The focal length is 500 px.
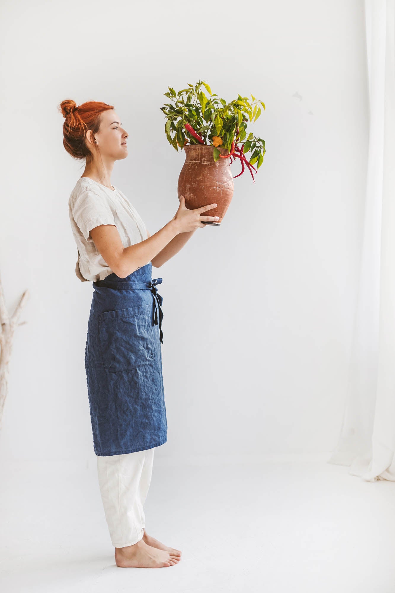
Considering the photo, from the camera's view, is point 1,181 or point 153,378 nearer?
point 153,378

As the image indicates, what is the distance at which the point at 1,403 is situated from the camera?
2348 millimetres

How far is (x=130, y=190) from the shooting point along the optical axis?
2.38 m

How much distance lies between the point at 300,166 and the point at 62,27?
51.0 inches

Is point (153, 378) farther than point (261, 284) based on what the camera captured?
No

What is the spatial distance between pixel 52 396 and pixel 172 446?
64cm

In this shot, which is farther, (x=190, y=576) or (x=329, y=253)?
(x=329, y=253)

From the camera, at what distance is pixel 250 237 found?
2.44 metres

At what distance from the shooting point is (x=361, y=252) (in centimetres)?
244

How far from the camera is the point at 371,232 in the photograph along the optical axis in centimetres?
240

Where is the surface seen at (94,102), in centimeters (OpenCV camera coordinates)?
(-34, -64, 164)

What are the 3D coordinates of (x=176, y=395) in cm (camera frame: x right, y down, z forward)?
(-10, 49, 246)

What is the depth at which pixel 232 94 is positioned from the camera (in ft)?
7.80

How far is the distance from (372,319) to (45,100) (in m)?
1.88

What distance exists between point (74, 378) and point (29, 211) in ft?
2.74

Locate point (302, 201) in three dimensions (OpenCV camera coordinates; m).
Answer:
(0.52, -0.47, 2.46)

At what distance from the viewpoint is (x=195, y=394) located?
8.08 feet

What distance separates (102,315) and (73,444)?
3.67 feet

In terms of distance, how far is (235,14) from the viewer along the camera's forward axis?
2355mm

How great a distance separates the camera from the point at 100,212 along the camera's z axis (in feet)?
4.97

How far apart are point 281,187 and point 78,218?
3.99 ft
